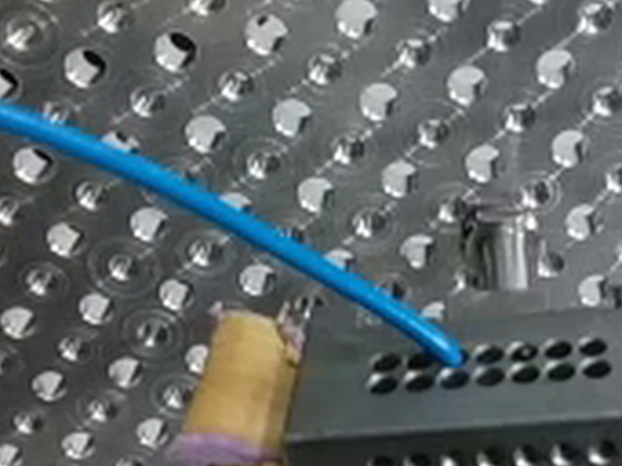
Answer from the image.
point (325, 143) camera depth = 25 centimeters
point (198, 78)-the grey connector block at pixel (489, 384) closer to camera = The grey connector block at pixel (489, 384)
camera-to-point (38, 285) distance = 28 centimeters
